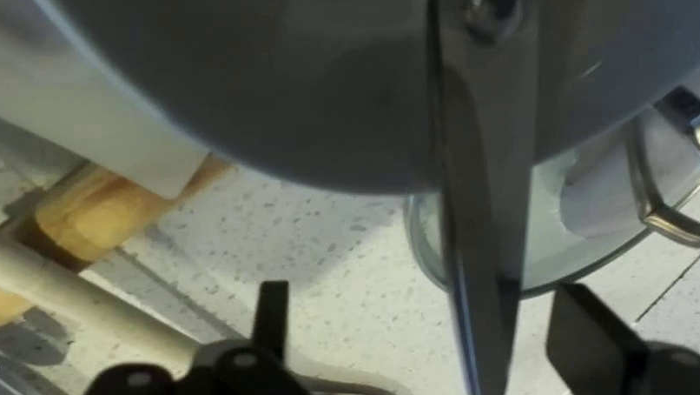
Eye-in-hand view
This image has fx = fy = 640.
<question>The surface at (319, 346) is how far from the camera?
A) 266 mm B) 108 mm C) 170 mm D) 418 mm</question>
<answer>A) 266 mm</answer>
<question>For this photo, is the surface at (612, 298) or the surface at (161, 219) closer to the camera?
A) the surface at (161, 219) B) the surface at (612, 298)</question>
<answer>A) the surface at (161, 219)</answer>
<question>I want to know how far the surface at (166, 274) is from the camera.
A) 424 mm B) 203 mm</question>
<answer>B) 203 mm</answer>
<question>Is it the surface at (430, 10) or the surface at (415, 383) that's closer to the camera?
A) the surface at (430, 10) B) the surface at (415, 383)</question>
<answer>A) the surface at (430, 10)</answer>
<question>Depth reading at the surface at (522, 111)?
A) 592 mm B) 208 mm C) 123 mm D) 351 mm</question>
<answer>C) 123 mm</answer>
